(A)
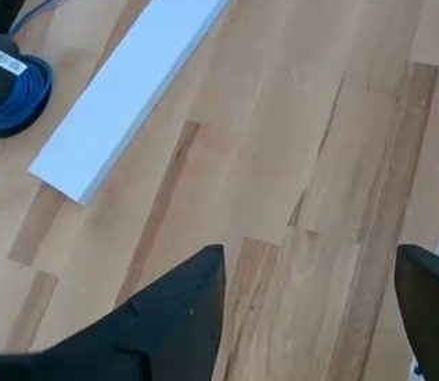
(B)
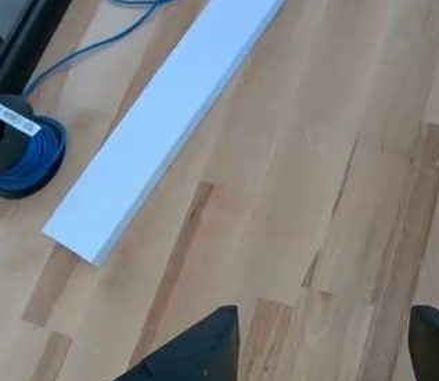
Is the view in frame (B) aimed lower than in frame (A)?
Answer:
no
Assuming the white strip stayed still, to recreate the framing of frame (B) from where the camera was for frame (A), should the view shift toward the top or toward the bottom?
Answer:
toward the top
